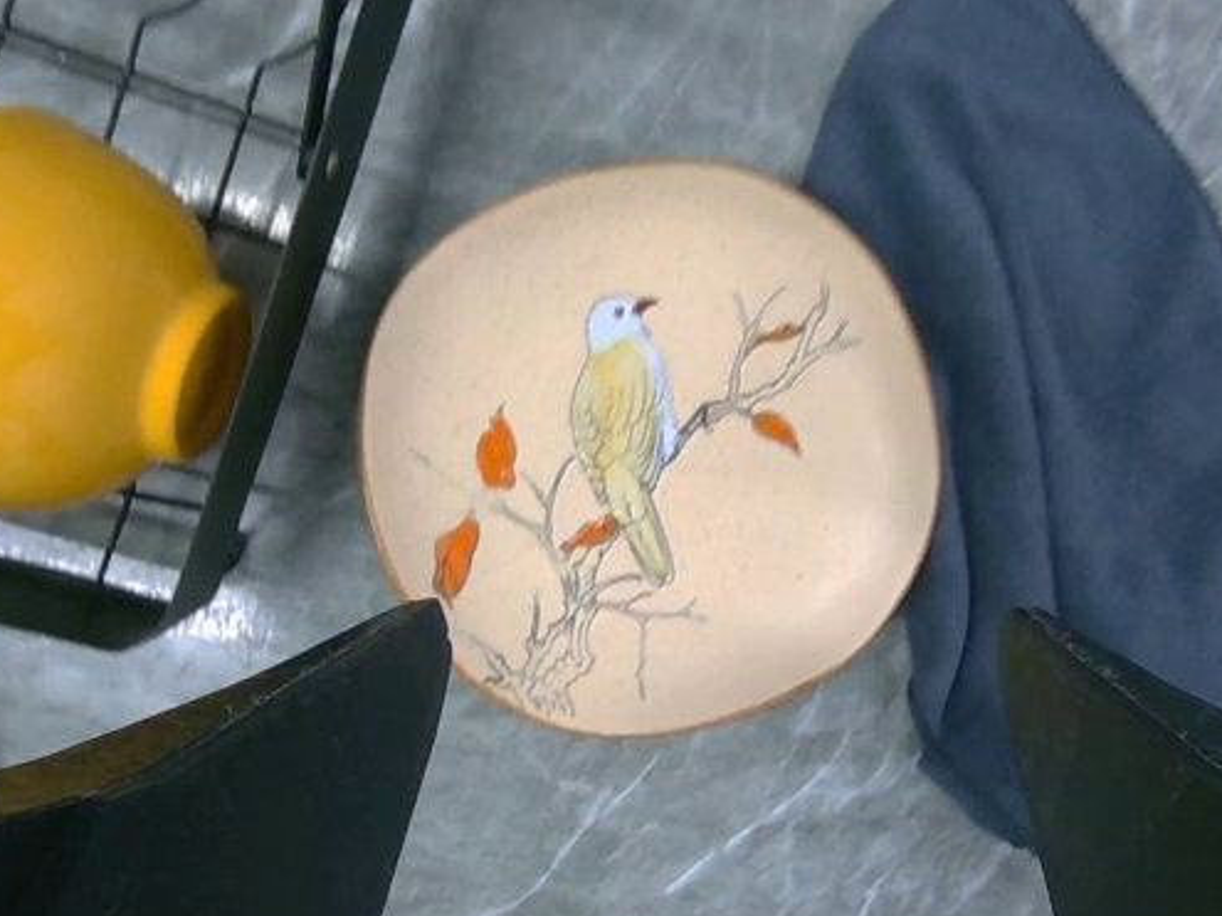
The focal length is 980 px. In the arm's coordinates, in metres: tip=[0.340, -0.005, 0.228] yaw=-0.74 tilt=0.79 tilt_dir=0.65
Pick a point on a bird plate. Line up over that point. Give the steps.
Bird plate: at (652, 448)
Going straight down, the gripper lands at: (640, 500)
Gap right in the image ≈ 0.004 m
Gap up in the image ≈ 0.019 m
Image right, in the arm's axes = (cos(yaw), sin(yaw)) = (cos(-0.74), sin(-0.74)) = (0.738, -0.674)
Image up, in the arm's axes = (-sin(yaw), cos(yaw)) = (0.674, 0.738)
Move = gap right × image right + gap up × image up = 0.004 × (0.738, -0.674) + 0.019 × (0.674, 0.738) = (0.016, 0.011) m
Target = tip + move = (0.340, -0.005) + (0.016, 0.011) = (0.356, 0.006) m
Length of the move = √(0.016² + 0.011²) = 0.019 m
Lined up to begin with (within 0.02 m)? 0.019 < 0.02, so yes
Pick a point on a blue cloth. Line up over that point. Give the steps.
Blue cloth: at (1109, 364)
Going straight down, the gripper lands at: (640, 500)
Gap right in the image ≈ 0.188 m
Gap up in the image ≈ 0.051 m
Image right, in the arm's axes = (cos(yaw), sin(yaw)) = (cos(-0.74), sin(-0.74)) = (0.738, -0.674)
Image up, in the arm's axes = (-sin(yaw), cos(yaw)) = (0.674, 0.738)
Move = gap right × image right + gap up × image up = 0.188 × (0.738, -0.674) + 0.051 × (0.674, 0.738) = (0.173, -0.089) m
Target = tip + move = (0.340, -0.005) + (0.173, -0.089) = (0.513, -0.094) m
Length of the move = √(0.173² + (-0.089)²) = 0.195 m
Lined up to begin with (within 0.02 m)? 0.195 ≥ 0.02, so no
